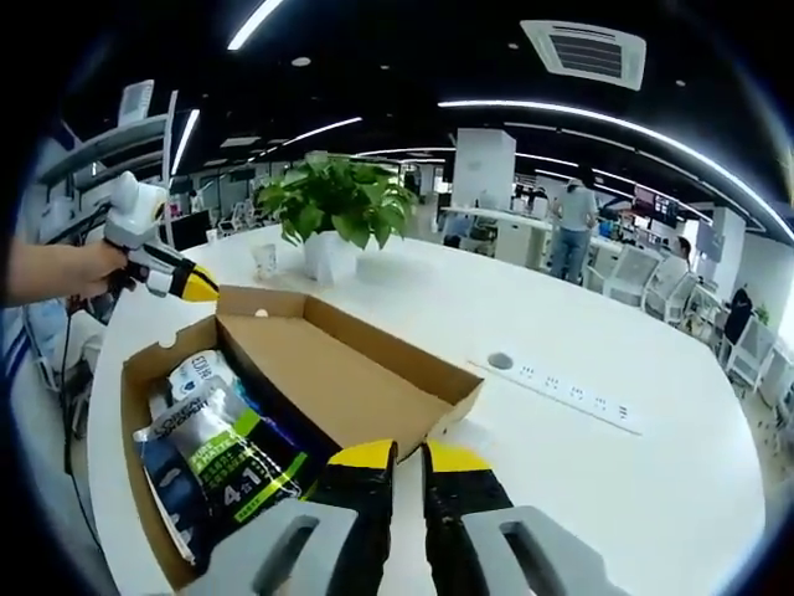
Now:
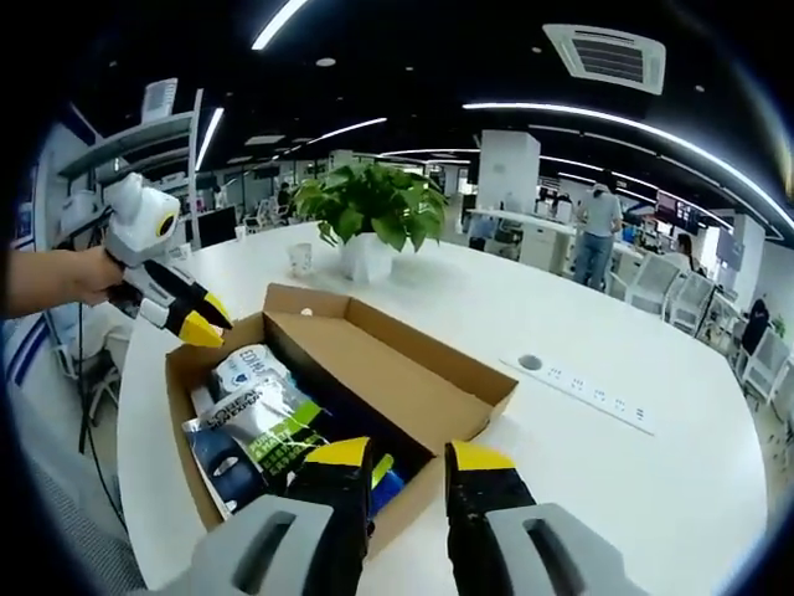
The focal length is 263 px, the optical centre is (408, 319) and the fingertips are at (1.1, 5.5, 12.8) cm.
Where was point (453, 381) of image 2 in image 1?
[415, 382]
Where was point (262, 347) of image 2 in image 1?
[214, 352]
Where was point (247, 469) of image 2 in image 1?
[188, 482]
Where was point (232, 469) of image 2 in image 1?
[175, 481]
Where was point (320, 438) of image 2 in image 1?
[257, 450]
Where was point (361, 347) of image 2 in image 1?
[319, 348]
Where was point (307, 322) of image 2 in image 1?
[260, 324]
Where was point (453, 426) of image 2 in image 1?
[407, 429]
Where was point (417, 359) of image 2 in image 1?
[378, 360]
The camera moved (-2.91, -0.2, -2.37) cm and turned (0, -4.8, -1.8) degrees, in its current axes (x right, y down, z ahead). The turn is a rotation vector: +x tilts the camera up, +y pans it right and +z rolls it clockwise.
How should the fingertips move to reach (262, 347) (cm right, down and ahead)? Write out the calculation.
Match in image 1: (214, 352)
Lens distortion: too large to triangulate
Depth by eye ≈ 29.6 cm
Right of the camera ≈ -18.5 cm
Down from the camera ≈ 3.5 cm
From the fingertips = (right, down, depth) - fingertips = (-18.5, 3.5, 29.6) - (1.1, 5.5, 12.8) = (-19.6, -2.0, 16.8) cm
Is that point where the fingertips would close? no
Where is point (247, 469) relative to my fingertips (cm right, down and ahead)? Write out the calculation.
Match in image 1: (188, 482)
Lens distortion: too large to triangulate
Depth by eye ≈ 14.3 cm
Right of the camera ≈ -11.8 cm
Down from the camera ≈ 11.1 cm
From the fingertips = (right, down, depth) - fingertips = (-11.8, 11.1, 14.3) - (1.1, 5.5, 12.8) = (-12.9, 5.6, 1.5) cm
Is that point where the fingertips would close? no
